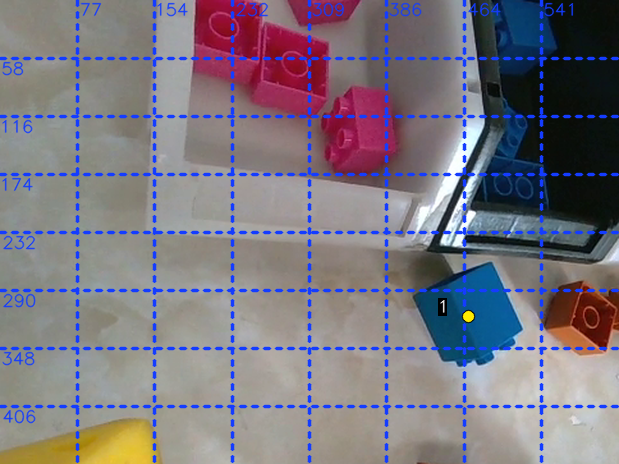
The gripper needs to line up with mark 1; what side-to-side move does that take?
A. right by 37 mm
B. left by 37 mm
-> A.
